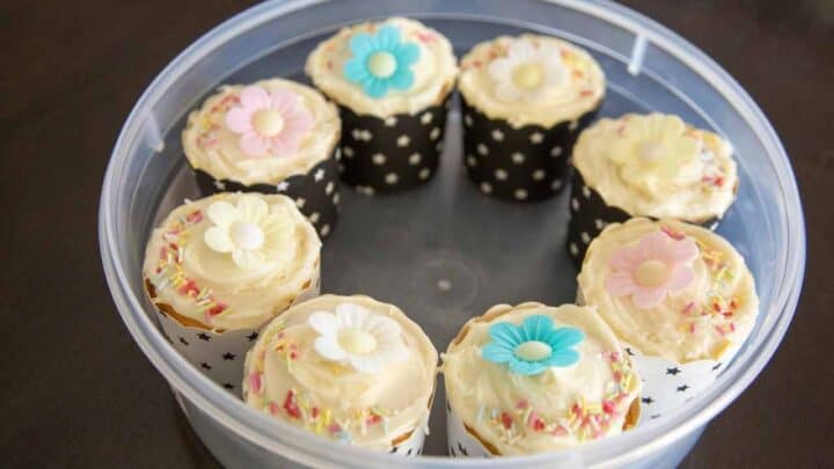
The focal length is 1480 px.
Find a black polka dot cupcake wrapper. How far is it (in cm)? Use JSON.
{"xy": [593, 218], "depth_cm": 53.7}
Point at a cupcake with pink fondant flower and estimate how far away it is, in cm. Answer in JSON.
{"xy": [671, 303], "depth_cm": 48.4}
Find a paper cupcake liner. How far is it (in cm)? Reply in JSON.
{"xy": [220, 344], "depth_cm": 48.6}
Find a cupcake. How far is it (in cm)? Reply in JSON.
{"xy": [228, 275], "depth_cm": 48.2}
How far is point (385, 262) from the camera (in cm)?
55.0
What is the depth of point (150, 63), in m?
0.595
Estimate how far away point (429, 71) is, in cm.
55.6
